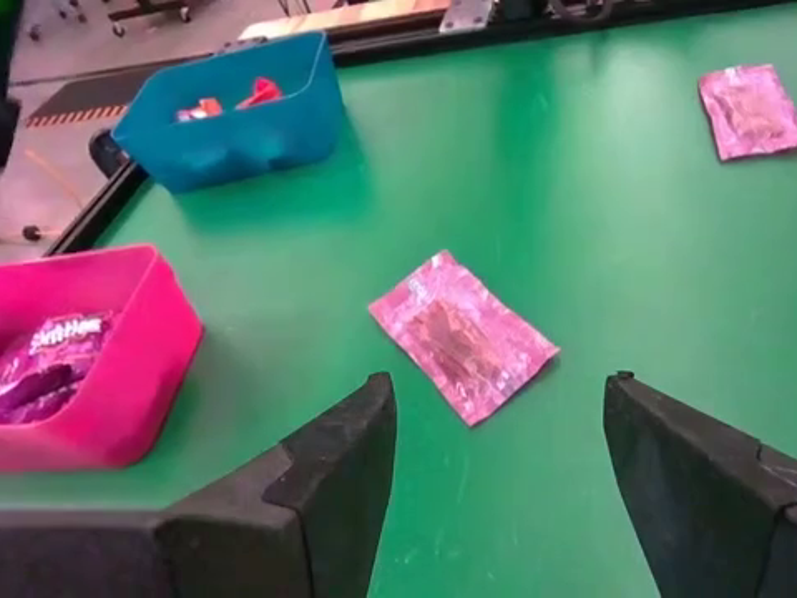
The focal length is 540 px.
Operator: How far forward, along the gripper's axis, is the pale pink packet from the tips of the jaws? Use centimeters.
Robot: 19.2
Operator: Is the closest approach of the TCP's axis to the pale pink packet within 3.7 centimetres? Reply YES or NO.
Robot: NO
